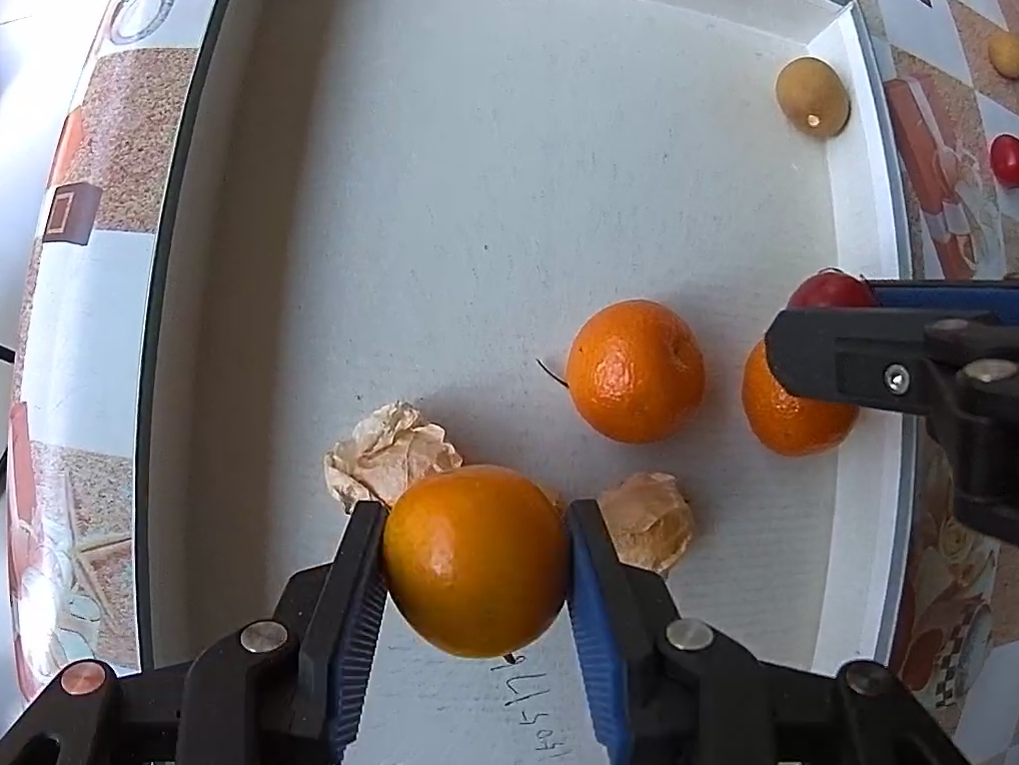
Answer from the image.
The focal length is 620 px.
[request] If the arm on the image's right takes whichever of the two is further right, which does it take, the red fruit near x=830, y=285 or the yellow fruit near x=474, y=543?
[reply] the red fruit
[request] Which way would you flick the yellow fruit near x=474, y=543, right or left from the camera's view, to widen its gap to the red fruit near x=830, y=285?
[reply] left
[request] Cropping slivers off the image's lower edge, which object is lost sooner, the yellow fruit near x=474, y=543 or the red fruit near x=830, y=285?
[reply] the yellow fruit
